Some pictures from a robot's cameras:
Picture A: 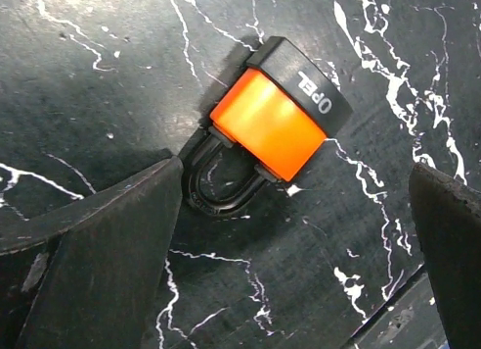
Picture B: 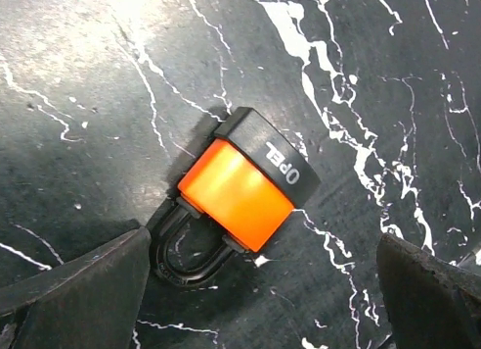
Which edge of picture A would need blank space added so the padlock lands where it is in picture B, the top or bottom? top
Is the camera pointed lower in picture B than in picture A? no
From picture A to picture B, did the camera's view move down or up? up
